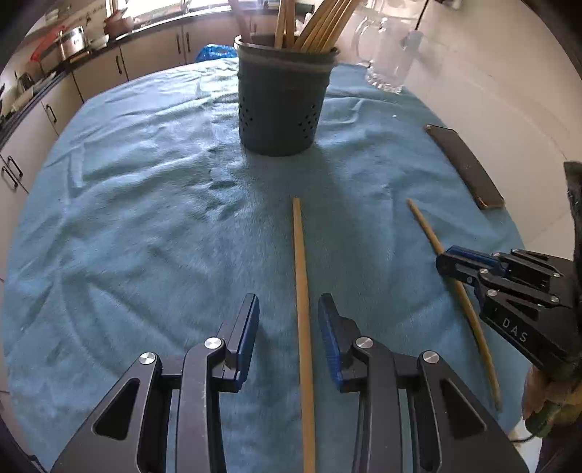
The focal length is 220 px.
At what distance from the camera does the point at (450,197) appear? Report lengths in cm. I'd say 20.5 centimeters.
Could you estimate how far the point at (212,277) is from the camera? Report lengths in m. Somewhere near 0.137 meters.
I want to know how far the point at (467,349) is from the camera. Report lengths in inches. Maybe 5.0 inches.
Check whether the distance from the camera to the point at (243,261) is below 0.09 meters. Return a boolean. False
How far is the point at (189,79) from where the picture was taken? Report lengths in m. That's 0.270 meters.
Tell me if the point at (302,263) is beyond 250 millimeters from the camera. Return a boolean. False
